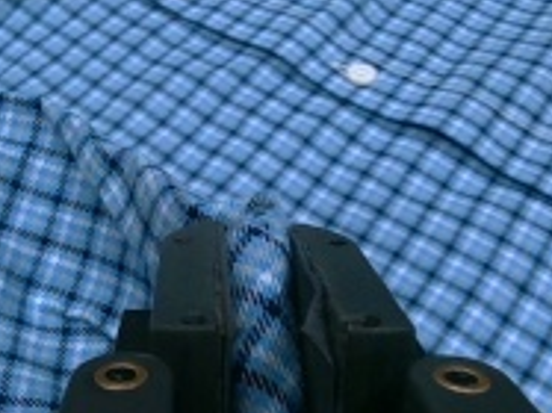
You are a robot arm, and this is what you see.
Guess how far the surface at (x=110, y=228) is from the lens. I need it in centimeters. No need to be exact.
18 centimeters
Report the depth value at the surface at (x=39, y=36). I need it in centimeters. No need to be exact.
24 centimeters
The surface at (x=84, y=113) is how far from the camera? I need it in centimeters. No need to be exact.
22 centimeters
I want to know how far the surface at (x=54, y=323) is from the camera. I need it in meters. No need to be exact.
0.17 meters
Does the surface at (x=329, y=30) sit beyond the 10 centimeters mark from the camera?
Yes
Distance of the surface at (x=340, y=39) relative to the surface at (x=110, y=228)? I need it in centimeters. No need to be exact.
11 centimeters
